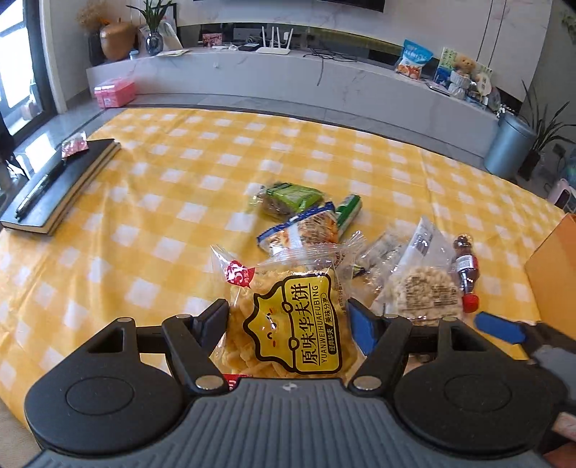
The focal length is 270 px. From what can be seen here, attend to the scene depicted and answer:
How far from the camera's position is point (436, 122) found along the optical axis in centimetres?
132.2

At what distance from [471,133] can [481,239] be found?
146.8 centimetres

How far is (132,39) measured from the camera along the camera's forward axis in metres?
1.32

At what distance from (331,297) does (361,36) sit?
1.77 meters

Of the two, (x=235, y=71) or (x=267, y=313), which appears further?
(x=235, y=71)

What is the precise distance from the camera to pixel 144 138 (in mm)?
388

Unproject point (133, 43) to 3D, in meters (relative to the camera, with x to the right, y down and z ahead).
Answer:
(-1.209, -1.528, 1.373)

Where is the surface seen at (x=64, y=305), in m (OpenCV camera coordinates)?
(-0.226, 0.064, 0.192)

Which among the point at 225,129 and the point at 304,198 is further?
the point at 225,129

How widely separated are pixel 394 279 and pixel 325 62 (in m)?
1.46

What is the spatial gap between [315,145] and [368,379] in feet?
1.27

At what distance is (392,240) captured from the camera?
263 millimetres

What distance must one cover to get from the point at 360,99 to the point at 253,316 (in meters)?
1.56

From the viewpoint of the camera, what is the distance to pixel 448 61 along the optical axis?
46.10 inches

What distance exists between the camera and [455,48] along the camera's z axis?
1102mm

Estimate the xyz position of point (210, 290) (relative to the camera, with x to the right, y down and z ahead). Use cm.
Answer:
(-7.0, 4.3, 22.7)

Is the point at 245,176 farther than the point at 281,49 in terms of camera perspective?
No

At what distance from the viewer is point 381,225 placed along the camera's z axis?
0.30m

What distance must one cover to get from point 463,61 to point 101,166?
73.34 inches

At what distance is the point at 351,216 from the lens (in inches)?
11.02

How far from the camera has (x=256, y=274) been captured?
0.450ft

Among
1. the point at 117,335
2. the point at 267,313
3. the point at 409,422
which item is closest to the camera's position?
the point at 409,422

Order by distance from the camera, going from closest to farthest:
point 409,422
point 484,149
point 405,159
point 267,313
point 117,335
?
1. point 409,422
2. point 117,335
3. point 267,313
4. point 405,159
5. point 484,149
